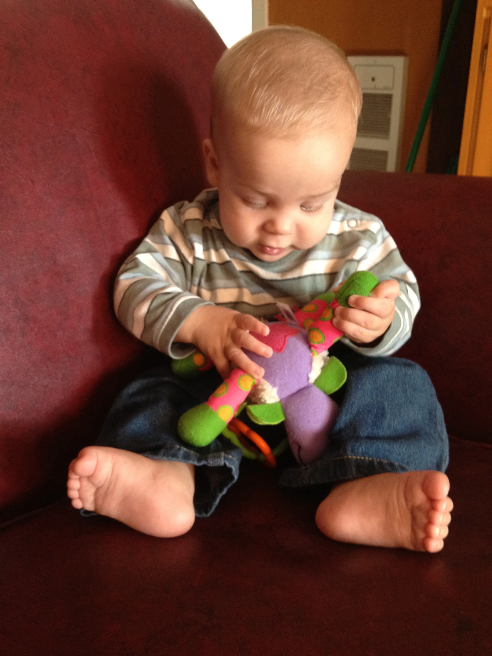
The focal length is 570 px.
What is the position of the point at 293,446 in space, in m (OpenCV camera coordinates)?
(0.06, 0.14, 0.69)

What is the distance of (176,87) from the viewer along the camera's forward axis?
832mm

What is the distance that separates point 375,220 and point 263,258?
18cm

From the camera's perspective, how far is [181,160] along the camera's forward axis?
2.75 ft

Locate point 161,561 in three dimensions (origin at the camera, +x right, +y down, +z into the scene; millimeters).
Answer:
(-83, 229, 559)

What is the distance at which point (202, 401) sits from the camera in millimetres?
771

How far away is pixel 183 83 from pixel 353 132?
297mm

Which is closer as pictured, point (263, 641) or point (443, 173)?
point (263, 641)

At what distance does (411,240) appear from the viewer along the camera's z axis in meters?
0.81

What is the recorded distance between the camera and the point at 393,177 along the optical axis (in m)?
0.86

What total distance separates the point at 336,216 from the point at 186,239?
22 centimetres

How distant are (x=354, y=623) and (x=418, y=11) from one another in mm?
1691

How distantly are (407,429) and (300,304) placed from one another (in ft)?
0.83

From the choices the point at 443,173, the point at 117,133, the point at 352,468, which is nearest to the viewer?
the point at 352,468

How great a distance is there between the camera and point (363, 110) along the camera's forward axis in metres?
1.81

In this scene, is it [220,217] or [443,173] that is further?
[443,173]

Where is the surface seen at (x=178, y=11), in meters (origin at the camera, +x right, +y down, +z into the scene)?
(-0.10, -0.49, 0.87)

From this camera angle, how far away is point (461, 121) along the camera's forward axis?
174 centimetres

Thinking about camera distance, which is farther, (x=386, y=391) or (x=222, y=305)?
(x=222, y=305)

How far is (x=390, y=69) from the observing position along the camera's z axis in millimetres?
1703

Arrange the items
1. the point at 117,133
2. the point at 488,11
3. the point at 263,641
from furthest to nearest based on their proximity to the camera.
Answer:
the point at 488,11 → the point at 117,133 → the point at 263,641

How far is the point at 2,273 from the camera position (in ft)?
2.05

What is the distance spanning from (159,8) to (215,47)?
121 millimetres
